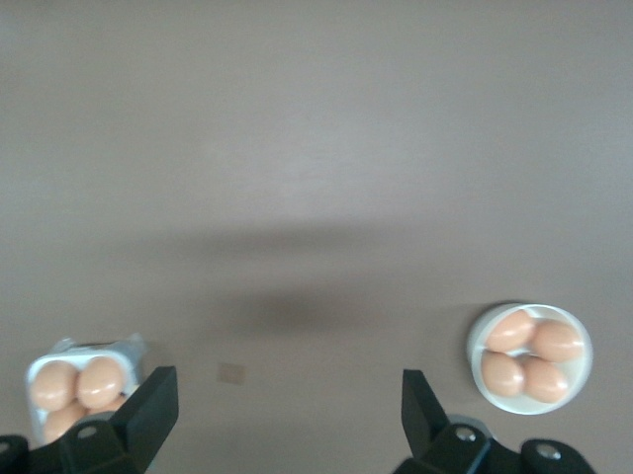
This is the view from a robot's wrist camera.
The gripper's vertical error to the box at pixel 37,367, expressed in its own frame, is 10.2 cm down.
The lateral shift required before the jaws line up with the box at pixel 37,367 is 28.2 cm left.
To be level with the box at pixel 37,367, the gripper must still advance 22.5 cm.
